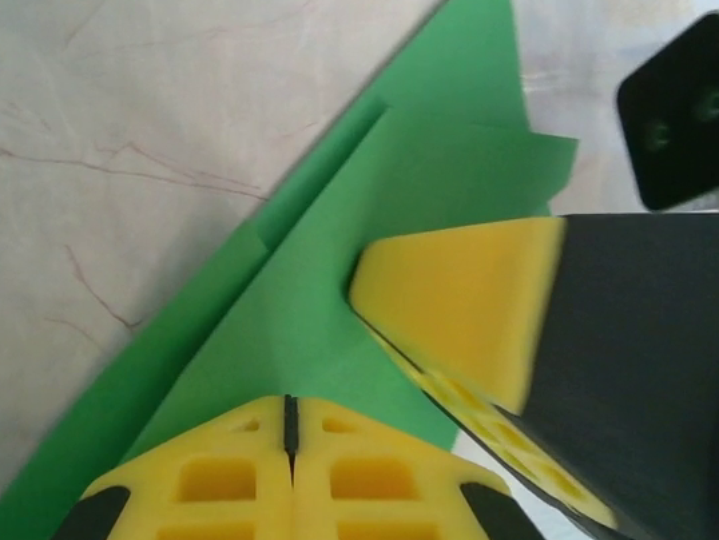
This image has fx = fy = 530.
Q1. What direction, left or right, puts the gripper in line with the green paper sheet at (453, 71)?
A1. right

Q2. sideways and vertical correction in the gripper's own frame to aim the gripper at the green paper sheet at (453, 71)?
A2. It's 4.1 cm to the right and 5.1 cm up in the gripper's frame.

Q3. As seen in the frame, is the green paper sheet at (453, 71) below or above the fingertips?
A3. In the frame, the green paper sheet at (453, 71) is above the fingertips.

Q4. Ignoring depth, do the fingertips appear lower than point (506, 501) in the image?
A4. No.

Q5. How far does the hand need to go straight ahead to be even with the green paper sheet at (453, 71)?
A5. Estimated 6.7 cm.

